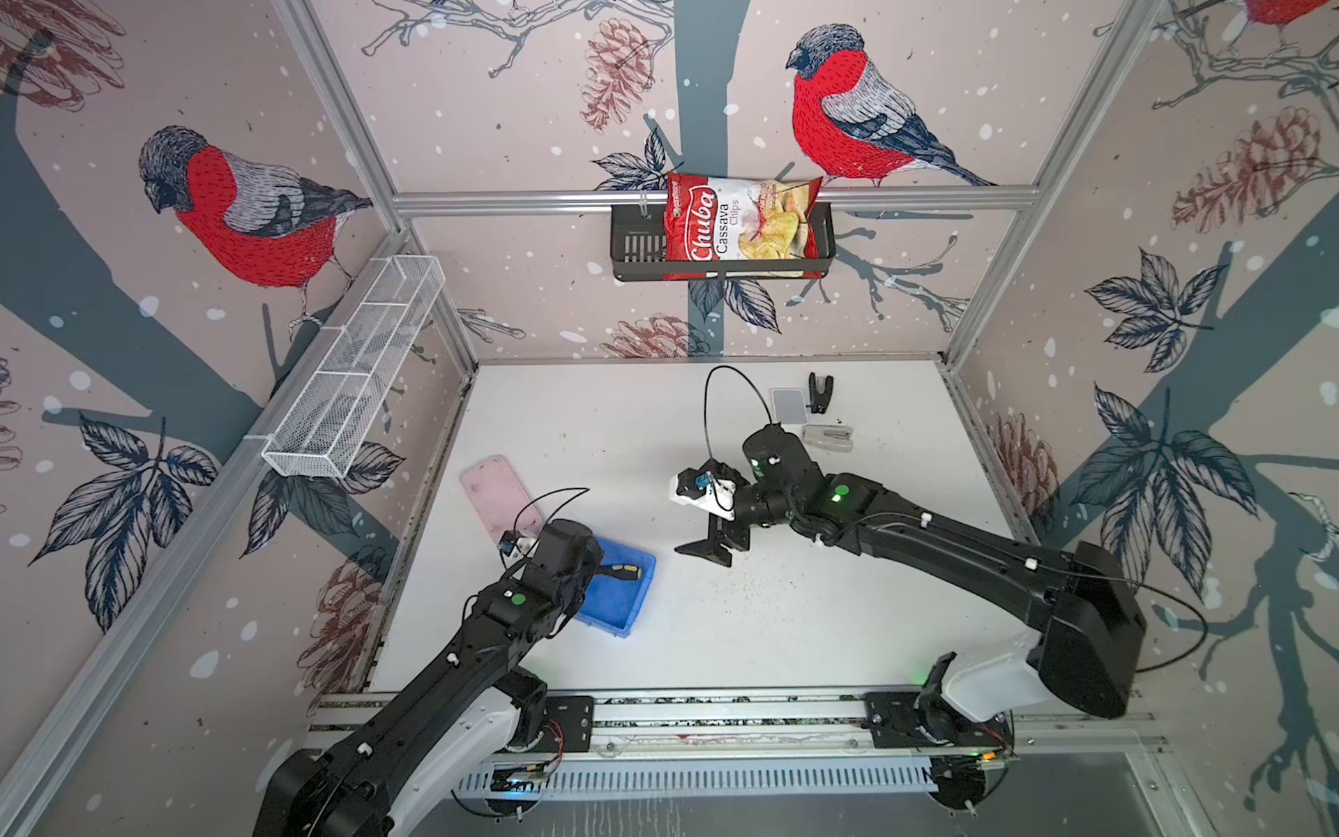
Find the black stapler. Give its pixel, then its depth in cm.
(818, 401), 112.2 cm
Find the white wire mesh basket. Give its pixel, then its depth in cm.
(356, 357), 80.9 cm
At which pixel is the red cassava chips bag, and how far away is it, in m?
(709, 217), 0.892 m
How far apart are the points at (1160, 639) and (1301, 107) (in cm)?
69.1
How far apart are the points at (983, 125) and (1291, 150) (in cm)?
40.7
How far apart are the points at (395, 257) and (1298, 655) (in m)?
1.374
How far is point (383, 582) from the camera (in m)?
0.937
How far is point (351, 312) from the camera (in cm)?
80.6
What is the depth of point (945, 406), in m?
1.156
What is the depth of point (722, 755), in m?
0.726
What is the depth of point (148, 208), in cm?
54.6
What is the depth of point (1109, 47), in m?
0.766
